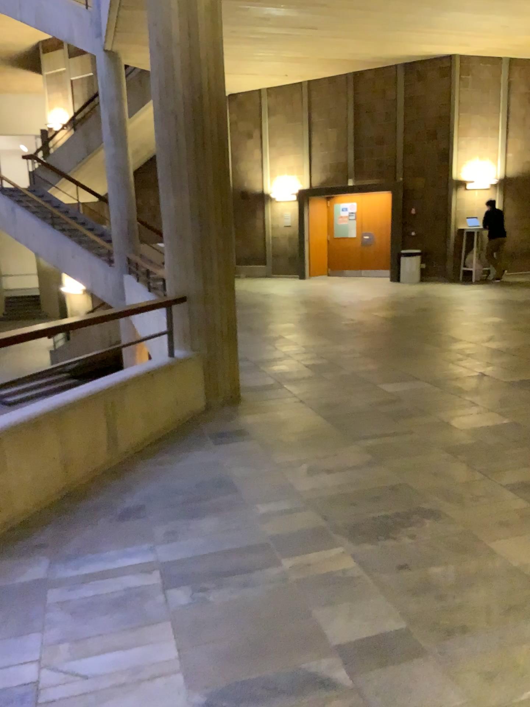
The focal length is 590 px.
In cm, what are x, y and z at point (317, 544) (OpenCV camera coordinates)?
(24, 88, 261)

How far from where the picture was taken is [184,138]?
4.22m

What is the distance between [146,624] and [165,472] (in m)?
1.35

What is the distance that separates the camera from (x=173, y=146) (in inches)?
166

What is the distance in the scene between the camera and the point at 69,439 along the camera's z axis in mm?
3262

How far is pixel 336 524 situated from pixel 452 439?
1362 millimetres

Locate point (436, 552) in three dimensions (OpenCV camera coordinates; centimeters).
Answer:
(74, 88, 252)

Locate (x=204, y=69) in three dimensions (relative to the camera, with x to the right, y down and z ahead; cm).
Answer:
(-44, -203, 432)

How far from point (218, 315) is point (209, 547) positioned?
230 cm

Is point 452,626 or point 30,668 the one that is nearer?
point 30,668

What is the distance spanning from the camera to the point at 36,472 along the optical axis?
3037 mm

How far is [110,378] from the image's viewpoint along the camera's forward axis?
371 centimetres

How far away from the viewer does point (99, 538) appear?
8.92ft

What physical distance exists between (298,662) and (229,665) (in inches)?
8.9

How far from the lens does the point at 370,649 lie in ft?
6.47

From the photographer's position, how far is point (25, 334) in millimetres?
3039

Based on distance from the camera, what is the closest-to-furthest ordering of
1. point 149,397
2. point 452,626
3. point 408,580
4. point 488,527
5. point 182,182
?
1. point 452,626
2. point 408,580
3. point 488,527
4. point 149,397
5. point 182,182

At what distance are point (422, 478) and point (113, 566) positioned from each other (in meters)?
1.70

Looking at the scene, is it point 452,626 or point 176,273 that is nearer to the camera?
point 452,626

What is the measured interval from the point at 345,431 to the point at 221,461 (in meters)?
0.93

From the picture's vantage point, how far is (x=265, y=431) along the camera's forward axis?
4.03 meters

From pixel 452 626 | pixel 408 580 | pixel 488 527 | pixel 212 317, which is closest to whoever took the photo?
pixel 452 626

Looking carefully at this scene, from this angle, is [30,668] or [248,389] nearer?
[30,668]
